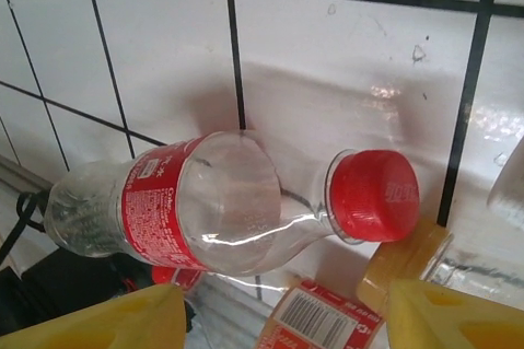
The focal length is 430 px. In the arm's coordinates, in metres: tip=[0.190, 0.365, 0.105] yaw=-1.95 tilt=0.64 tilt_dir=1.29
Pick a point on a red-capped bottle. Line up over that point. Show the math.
Red-capped bottle: pixel (209, 211)
Where the gripper would land: (388, 184)
Error right in the picture ≈ -0.066 m
Error up in the picture ≈ -0.032 m
Picture right, in the arm's axes = (cos(yaw), sin(yaw)) = (cos(-1.95), sin(-1.95)) = (-0.370, -0.929)
Picture up, in the arm's axes = (-sin(yaw), cos(yaw)) = (0.929, -0.370)
Move = error right * picture right + error up * picture up = -0.066 * (-0.370, -0.929) + (-0.032) * (0.929, -0.370) = (-0.005, 0.073) m
Target = tip + move = (0.190, 0.365) + (-0.005, 0.073) = (0.185, 0.438) m
Length of the move = sqrt((-0.005)^2 + 0.073^2) = 0.073 m
Lined up to begin with (within 0.02 m)? 0.073 >= 0.02, so no
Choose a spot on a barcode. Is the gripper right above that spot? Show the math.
Barcode: pixel (311, 313)
Where the gripper would land: (388, 184)
Error right in the picture ≈ -0.032 m
Error up in the picture ≈ -0.092 m
Picture right, in the arm's axes = (cos(yaw), sin(yaw)) = (cos(-1.95), sin(-1.95)) = (-0.370, -0.929)
Picture up, in the arm's axes = (-sin(yaw), cos(yaw)) = (0.929, -0.370)
Move = error right * picture right + error up * picture up = -0.032 * (-0.370, -0.929) + (-0.092) * (0.929, -0.370) = (-0.074, 0.064) m
Target = tip + move = (0.190, 0.365) + (-0.074, 0.064) = (0.116, 0.429) m
Length of the move = sqrt((-0.074)^2 + 0.064^2) = 0.098 m
Lined up (within 0.02 m)? 0.098 >= 0.02, so no
